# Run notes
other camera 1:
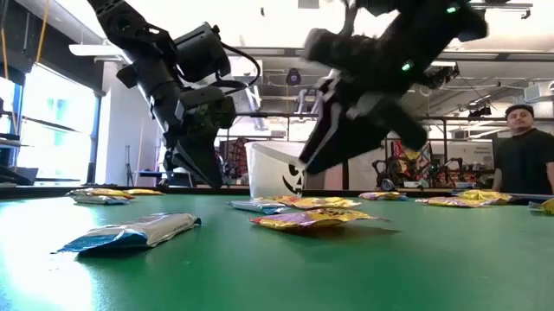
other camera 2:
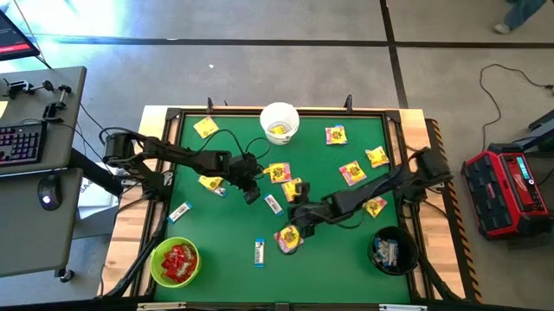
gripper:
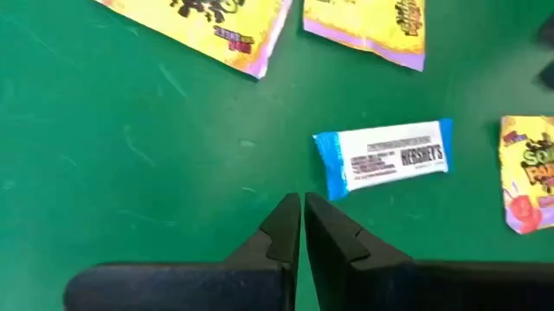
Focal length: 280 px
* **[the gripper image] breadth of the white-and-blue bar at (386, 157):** 30 millimeters
